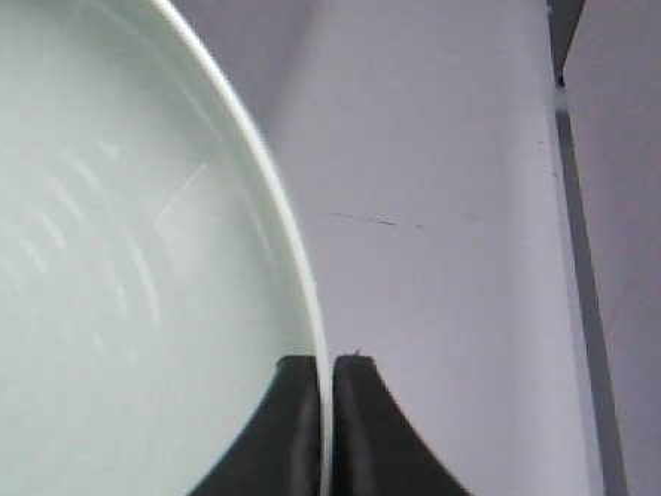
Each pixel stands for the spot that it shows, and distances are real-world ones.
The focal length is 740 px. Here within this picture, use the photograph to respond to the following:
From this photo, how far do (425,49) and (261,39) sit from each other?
497 millimetres

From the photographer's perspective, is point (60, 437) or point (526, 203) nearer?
point (60, 437)

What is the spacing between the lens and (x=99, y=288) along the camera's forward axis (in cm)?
14.5

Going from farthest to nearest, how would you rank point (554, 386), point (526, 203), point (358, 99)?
point (358, 99), point (526, 203), point (554, 386)

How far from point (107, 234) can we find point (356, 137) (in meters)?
1.745

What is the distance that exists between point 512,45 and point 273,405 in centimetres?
234.7

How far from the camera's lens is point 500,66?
7.154ft

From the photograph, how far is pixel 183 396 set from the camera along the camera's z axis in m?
0.142

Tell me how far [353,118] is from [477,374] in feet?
2.735

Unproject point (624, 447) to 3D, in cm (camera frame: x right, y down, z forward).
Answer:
(44.3, 30.1, 112.4)

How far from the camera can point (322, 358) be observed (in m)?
0.114

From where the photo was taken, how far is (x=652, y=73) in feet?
4.179

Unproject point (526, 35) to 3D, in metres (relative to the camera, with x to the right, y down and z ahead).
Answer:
(0.627, -0.685, 2.341)

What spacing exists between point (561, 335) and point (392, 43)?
115.3 cm

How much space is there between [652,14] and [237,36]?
1.231 m

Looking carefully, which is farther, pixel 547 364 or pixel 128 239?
pixel 547 364

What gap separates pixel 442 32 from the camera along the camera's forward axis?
2.312 meters

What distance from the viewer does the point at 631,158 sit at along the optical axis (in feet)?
4.311

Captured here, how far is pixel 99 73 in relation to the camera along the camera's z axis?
0.450 ft

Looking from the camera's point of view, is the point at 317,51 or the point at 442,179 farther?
the point at 317,51

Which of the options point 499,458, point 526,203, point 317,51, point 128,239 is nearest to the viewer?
point 128,239

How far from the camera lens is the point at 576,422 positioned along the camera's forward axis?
129.7cm

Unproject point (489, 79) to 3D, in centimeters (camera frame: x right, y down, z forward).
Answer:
(46.0, -49.0, 211.9)
